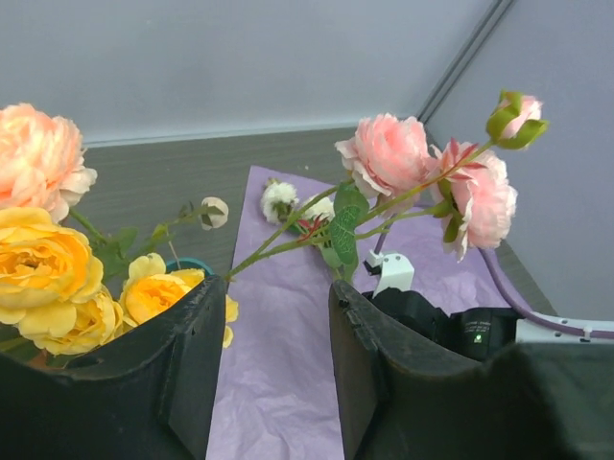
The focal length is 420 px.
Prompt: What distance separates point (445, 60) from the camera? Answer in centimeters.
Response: 98

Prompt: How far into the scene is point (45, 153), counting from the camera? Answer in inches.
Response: 8

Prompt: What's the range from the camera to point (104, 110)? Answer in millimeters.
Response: 718

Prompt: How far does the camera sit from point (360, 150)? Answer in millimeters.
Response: 292

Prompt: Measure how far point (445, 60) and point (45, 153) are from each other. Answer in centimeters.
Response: 96

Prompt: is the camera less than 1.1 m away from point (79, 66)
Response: Yep

